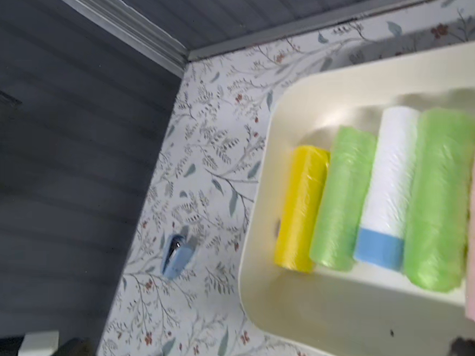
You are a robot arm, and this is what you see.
| greater camera distance (the yellow roll near <308, 178>, the light green roll near <449, 130>) | yellow roll |
| the light green roll near <449, 130> measured length (centimetres) | 14.1 |
| the light green roll near <449, 130> / the yellow roll near <308, 178> distance (centimetres) | 15.2 |
